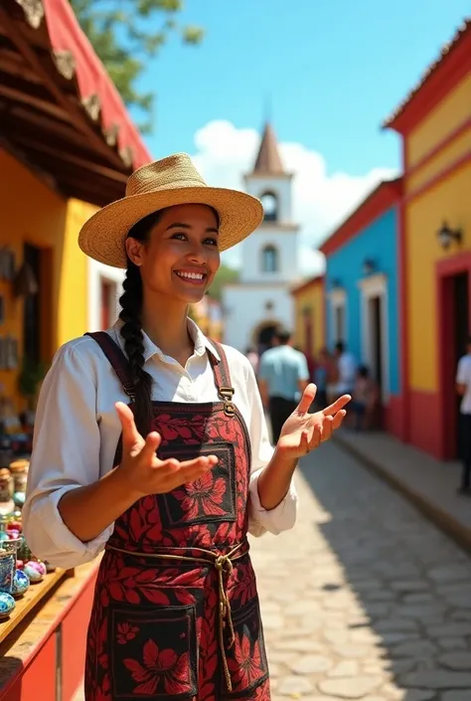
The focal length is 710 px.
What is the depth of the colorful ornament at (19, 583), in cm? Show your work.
Opposite edges: (20, 569), (17, 598)
True span ~ 9.4 cm
Span in pixels = sqrt((20 - 17)**2 + (598 - 569)**2) = 29 px
Depth = focal length * true span / span in pixels = 710 * 9.4 / 29 = 230.1 cm
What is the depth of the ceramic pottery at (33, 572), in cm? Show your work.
Opposite edges: (32, 560), (32, 583)
True span ~ 7.9 cm
Span in pixels = 583 - 560 = 23 px
Depth = focal length * true span / span in pixels = 710 * 7.9 / 23 = 243.9 cm
